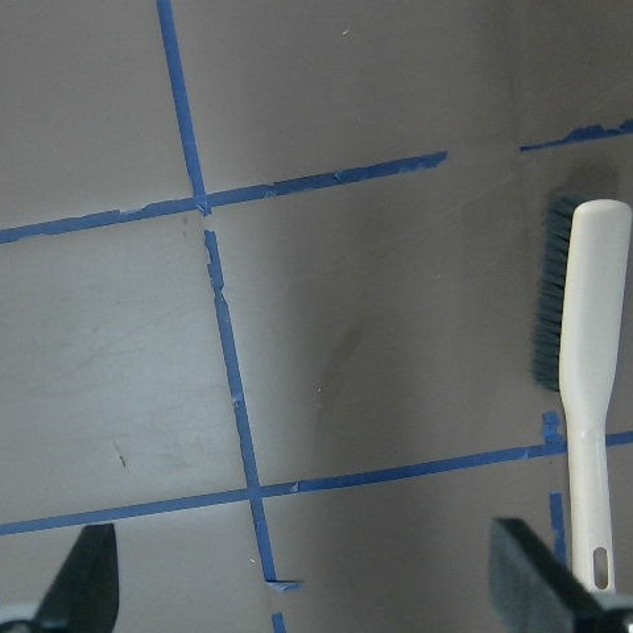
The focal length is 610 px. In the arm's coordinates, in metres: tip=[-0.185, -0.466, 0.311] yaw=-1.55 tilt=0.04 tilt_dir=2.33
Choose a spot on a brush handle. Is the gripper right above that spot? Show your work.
Brush handle: at (598, 249)
Spot straight below the gripper: (281, 335)
Offset right in the picture ≈ 0.210 m
Offset up in the picture ≈ 0.064 m
Picture right, in the arm's axes = (cos(yaw), sin(yaw)) = (cos(-1.55), sin(-1.55)) = (0.021, -1.000)
Picture up, in the arm's axes = (-sin(yaw), cos(yaw)) = (1.000, 0.021)
Move = offset right × picture right + offset up × picture up = 0.210 × (0.021, -1.000) + 0.064 × (1.000, 0.021) = (0.068, -0.209) m
Goal = tip + move = (-0.185, -0.466) + (0.068, -0.209) = (-0.117, -0.675) m
Distance to move = √(0.068² + (-0.209)²) = 0.220 m
Lined up (within 0.02 m)? 0.220 ≥ 0.02, so no
